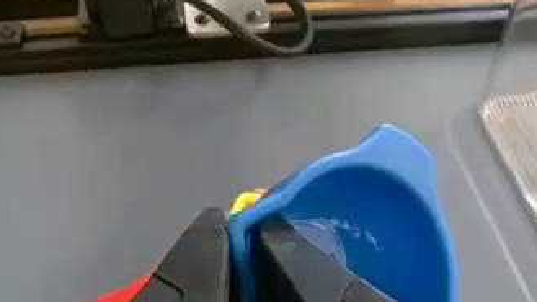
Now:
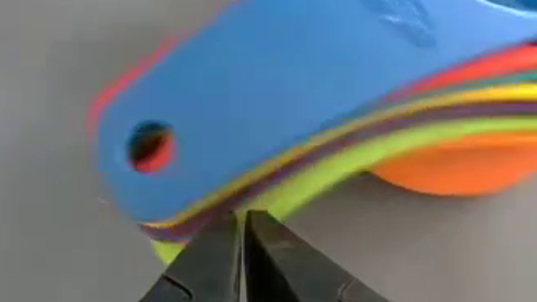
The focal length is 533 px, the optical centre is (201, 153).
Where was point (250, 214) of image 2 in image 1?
on the gripper
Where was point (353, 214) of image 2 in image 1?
out of view
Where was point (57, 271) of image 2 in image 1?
out of view
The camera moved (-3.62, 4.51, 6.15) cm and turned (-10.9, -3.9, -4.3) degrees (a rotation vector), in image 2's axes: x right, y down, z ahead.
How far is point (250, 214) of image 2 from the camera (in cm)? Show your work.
Same point in image 1: it moves with the camera, so can't triangulate
Depth by eye ≈ 10.1 cm
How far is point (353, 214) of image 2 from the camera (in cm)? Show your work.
Same point in image 1: out of view, so can't triangulate
Depth by eye ≈ 15.5 cm
